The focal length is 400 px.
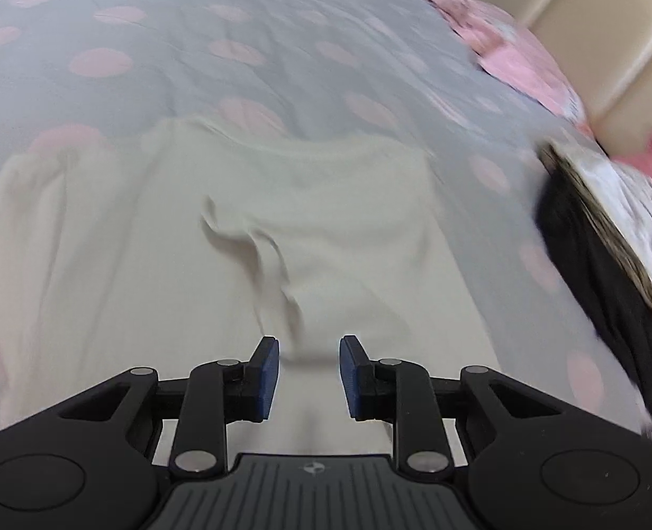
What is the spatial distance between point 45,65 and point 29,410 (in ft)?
1.157

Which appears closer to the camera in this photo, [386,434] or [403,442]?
[403,442]

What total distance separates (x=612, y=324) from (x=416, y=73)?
500mm

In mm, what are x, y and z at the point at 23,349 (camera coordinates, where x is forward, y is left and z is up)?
(176, 174, -51)

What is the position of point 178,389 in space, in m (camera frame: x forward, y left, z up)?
(0.092, 0.037, -0.032)

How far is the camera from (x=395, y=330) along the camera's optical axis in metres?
0.291

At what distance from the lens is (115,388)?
83mm

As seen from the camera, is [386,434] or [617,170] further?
[617,170]

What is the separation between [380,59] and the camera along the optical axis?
591mm

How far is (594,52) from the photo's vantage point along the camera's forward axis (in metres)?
0.897

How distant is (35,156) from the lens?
24.6 cm

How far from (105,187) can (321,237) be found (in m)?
0.173

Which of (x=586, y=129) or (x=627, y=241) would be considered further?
(x=586, y=129)

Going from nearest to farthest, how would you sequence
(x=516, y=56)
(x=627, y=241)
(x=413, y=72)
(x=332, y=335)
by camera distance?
(x=332, y=335)
(x=627, y=241)
(x=413, y=72)
(x=516, y=56)

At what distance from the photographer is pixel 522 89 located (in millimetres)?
855

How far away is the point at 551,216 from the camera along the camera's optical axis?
18.09 inches

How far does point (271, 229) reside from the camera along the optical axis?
0.981 feet

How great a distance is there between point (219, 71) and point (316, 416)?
372 mm

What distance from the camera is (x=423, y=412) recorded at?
0.079 meters

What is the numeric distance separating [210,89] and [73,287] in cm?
26.0

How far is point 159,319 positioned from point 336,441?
13.1cm

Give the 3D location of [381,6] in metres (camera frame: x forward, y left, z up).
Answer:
(0.836, -0.146, 0.644)

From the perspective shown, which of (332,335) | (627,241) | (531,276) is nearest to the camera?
(332,335)
